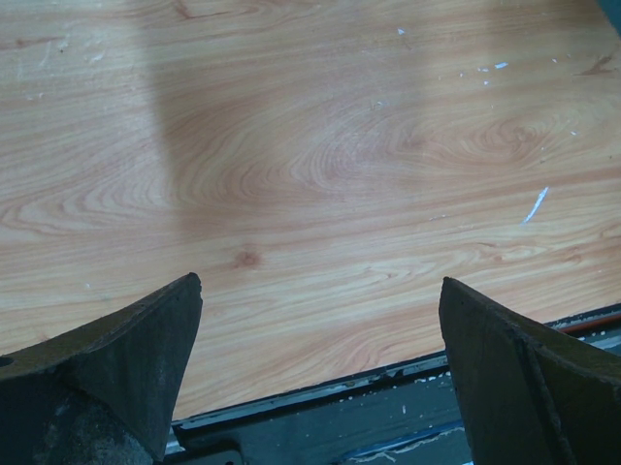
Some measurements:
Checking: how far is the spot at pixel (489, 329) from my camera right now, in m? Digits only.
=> 0.104
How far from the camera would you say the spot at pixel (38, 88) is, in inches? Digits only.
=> 8.2
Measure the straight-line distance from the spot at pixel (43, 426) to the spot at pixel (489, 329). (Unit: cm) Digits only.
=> 9.5
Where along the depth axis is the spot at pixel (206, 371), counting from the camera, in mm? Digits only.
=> 293
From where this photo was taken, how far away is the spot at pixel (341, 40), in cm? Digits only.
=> 22.9
